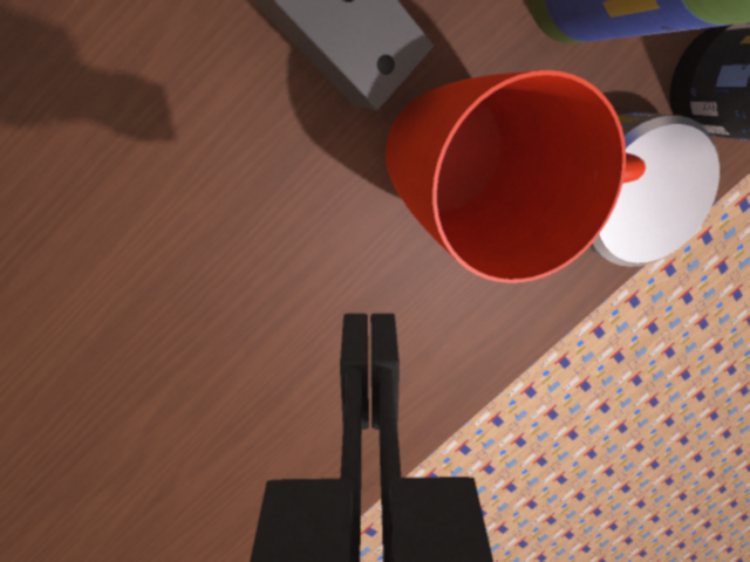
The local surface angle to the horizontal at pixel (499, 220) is 85 deg.
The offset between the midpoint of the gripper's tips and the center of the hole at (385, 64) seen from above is 7.7 centimetres.
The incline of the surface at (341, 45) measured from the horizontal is 0 deg.
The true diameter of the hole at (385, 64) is 0.7 centimetres.
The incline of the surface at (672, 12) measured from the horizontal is 90 deg.
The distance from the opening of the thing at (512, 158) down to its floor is 8.8 centimetres.
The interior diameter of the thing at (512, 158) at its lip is 7.5 centimetres.
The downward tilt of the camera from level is 64 deg.
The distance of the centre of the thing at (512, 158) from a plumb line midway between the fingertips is 7.9 centimetres.
